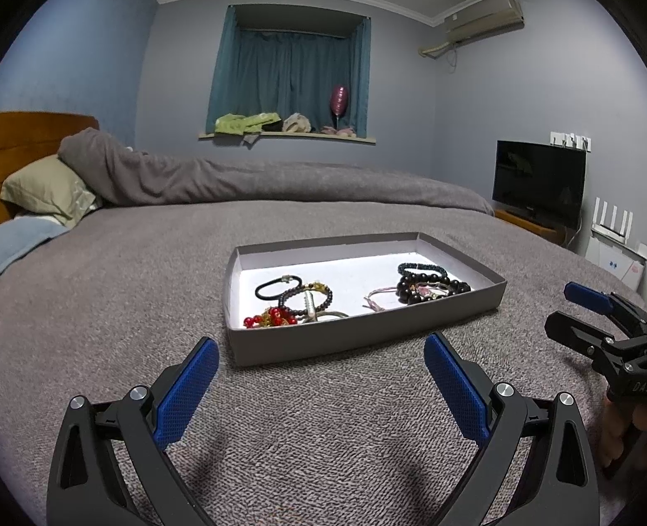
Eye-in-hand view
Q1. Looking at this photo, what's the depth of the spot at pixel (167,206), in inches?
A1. 28.5 inches

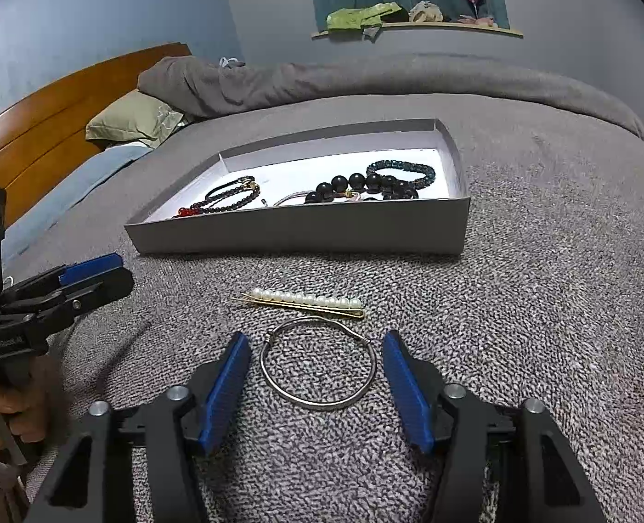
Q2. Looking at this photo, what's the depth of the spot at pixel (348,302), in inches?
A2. 5.3 inches

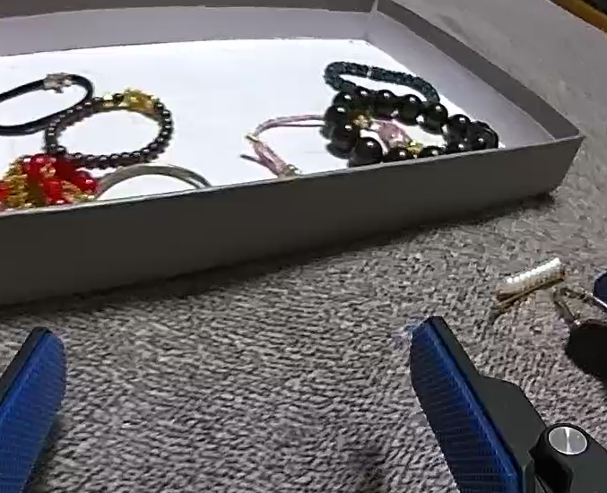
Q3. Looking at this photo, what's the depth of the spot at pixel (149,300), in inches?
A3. 6.5 inches

